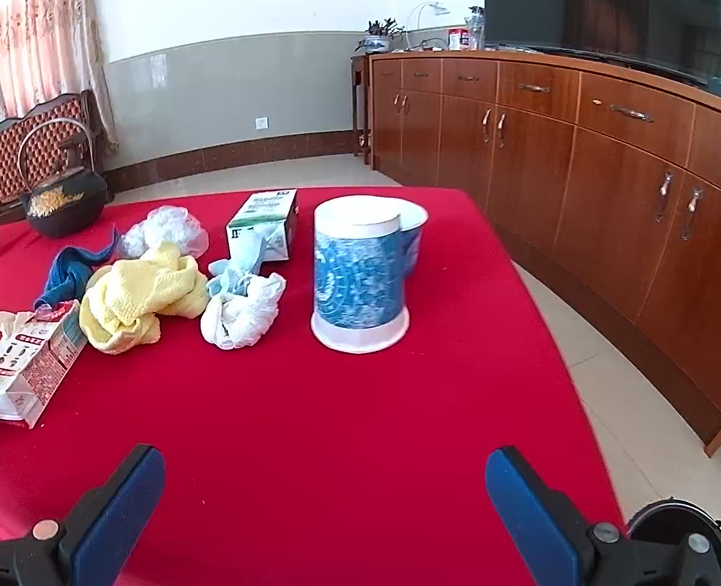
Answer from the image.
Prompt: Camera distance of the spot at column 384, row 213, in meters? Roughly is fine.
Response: The spot at column 384, row 213 sits about 0.23 m away.

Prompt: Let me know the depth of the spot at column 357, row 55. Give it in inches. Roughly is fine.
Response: 94 in or so.

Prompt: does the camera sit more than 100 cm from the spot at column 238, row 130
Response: yes

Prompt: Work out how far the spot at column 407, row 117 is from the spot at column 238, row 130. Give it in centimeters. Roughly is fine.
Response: 127 cm

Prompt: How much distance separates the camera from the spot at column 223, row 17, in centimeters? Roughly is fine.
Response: 199 cm or so.

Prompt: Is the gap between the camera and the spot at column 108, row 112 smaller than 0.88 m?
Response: no

